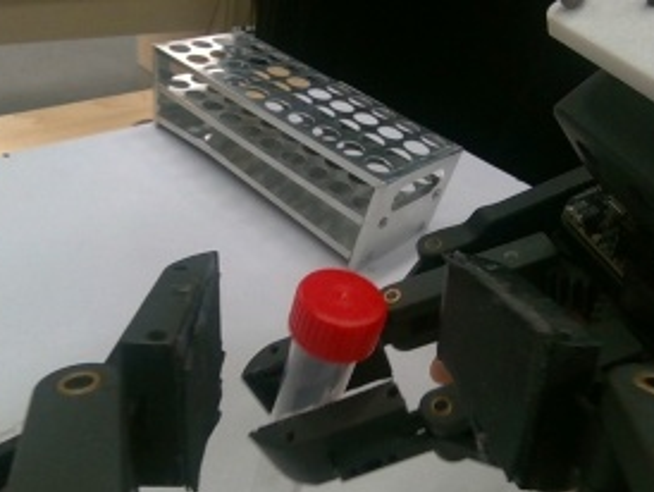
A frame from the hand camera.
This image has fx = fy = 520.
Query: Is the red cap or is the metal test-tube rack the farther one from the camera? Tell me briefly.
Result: Looks like the metal test-tube rack.
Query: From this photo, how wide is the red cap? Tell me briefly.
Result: 20 millimetres, roughly.
